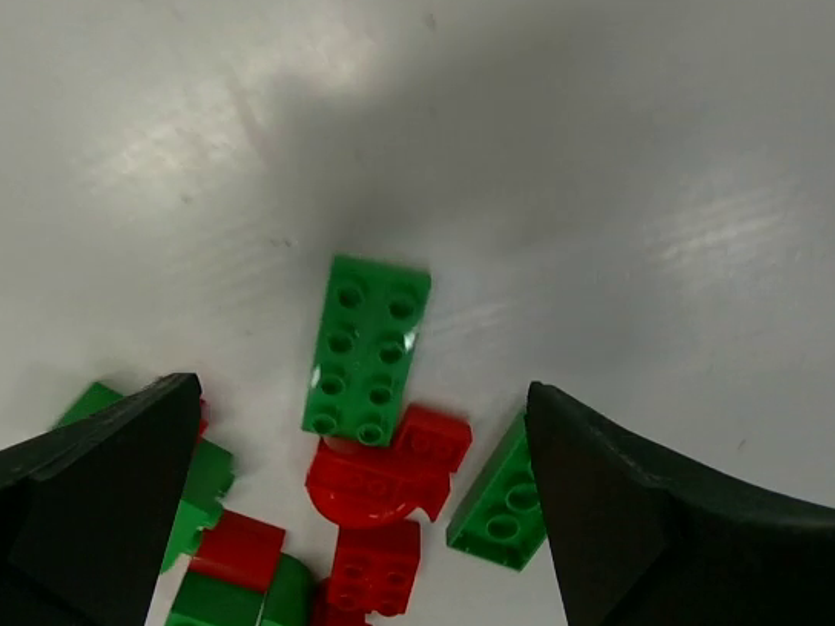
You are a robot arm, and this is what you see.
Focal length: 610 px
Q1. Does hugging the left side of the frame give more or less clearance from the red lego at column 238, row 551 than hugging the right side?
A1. Less

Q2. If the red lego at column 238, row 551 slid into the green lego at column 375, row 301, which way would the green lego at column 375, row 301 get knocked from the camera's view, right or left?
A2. Right

